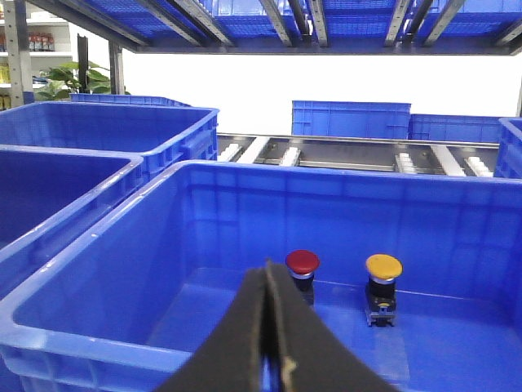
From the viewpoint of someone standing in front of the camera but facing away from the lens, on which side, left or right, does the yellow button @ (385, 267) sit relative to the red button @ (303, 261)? right
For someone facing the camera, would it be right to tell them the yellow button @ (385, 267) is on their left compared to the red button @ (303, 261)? yes
